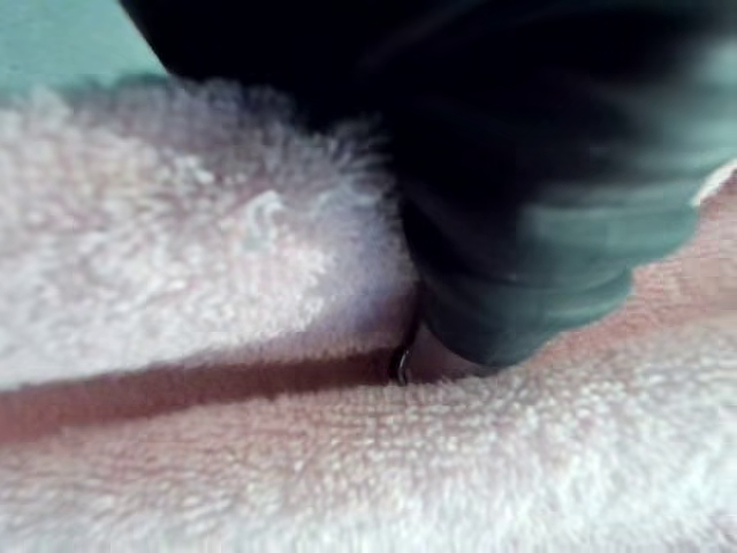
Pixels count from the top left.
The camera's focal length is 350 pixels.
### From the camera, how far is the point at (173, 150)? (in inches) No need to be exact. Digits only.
3

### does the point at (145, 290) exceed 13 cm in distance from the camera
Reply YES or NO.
NO

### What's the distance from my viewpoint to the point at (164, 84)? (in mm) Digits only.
76

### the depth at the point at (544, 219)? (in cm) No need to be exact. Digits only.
7

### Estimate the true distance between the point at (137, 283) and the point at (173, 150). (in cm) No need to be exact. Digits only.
3

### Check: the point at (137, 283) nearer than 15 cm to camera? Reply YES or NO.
YES

